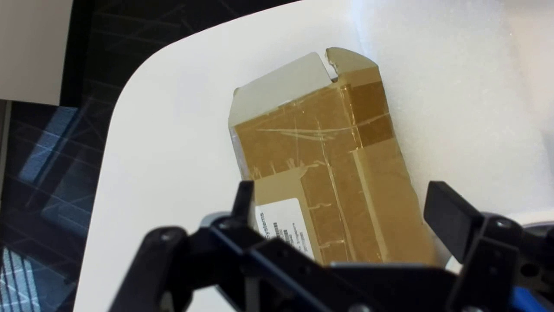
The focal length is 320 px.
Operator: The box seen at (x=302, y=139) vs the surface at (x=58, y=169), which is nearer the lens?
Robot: the box seen at (x=302, y=139)
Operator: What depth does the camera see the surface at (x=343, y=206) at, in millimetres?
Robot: 244 mm
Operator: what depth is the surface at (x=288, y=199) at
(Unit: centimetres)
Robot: 26.3 cm
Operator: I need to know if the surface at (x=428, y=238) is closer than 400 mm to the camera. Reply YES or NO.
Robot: YES
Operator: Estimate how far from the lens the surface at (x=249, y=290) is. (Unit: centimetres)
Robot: 9.8 cm
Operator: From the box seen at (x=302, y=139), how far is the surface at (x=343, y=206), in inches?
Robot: 2.4 in
